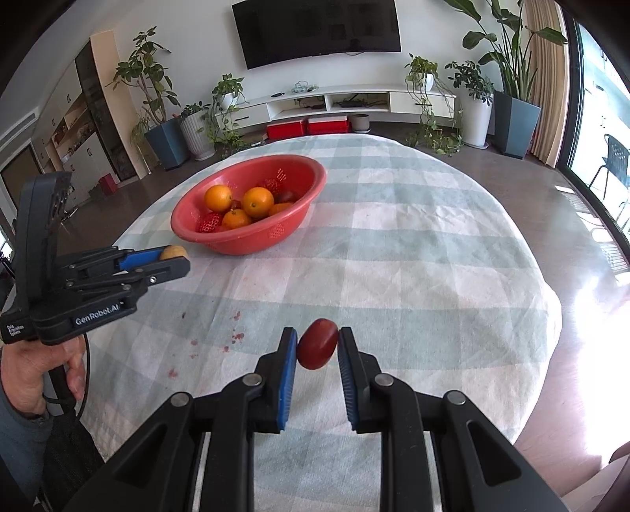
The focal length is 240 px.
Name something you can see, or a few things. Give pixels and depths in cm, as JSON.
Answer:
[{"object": "checked tablecloth", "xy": [413, 276], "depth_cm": 21.3}]

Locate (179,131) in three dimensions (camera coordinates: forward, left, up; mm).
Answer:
(1894, 1418, 1475)

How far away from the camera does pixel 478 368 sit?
14.6 cm

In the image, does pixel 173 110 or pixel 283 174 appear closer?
pixel 283 174

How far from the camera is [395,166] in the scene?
36.5cm

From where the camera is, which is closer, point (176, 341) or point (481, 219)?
point (176, 341)

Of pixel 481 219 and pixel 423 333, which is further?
pixel 481 219

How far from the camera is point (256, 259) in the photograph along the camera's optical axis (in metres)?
0.26

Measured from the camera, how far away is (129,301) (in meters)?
0.12

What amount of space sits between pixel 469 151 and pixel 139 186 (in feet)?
10.84

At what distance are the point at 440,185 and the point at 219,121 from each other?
2149mm

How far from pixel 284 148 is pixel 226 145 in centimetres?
183.6

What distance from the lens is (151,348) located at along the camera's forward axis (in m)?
0.20

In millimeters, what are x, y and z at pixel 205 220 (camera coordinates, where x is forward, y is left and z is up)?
(275, 137, 66)

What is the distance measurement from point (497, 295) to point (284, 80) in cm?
234.2

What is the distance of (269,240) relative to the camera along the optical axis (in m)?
0.25

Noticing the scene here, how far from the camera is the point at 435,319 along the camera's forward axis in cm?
18.1

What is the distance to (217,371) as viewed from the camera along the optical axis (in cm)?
18.2
